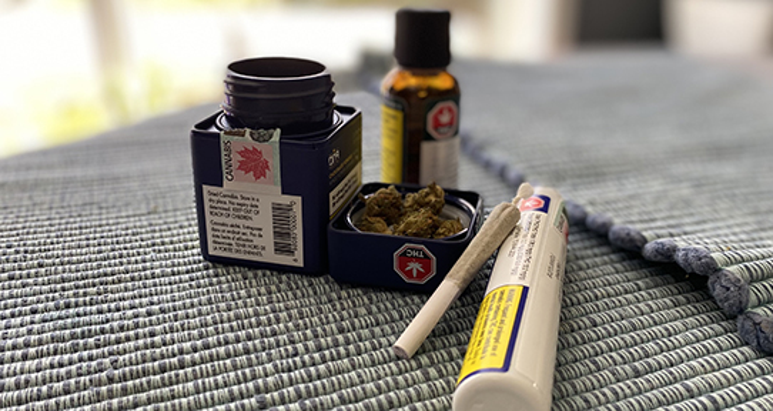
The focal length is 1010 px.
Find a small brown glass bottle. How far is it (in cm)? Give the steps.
Pixel: (421, 103)
Opposite edges: (420, 183), (422, 10)
Size in the image = sqrt((422 - 420)**2 + (183 - 10)**2) = 173 px
Real size ~ 7.8 cm
Depth = focal length * real size / size in the image = 1010 * 7.8 / 173 = 45.5 cm
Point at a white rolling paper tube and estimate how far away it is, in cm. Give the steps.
Pixel: (461, 273)
Opposite edges: (398, 356), (529, 184)
Size in the image = sqrt((529 - 398)**2 + (356 - 184)**2) = 216 px
Real size ~ 8.0 cm
Depth = focal length * real size / size in the image = 1010 * 8.0 / 216 = 37.4 cm
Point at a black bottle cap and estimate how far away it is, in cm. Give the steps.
Pixel: (422, 39)
Opposite edges: (417, 9), (427, 67)
Size in the image = sqrt((427 - 417)**2 + (67 - 9)**2) = 59 px
Real size ~ 2.6 cm
Depth = focal length * real size / size in the image = 1010 * 2.6 / 59 = 44.5 cm
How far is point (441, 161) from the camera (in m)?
0.462
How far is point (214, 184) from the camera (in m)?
0.398
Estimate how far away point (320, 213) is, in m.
0.395
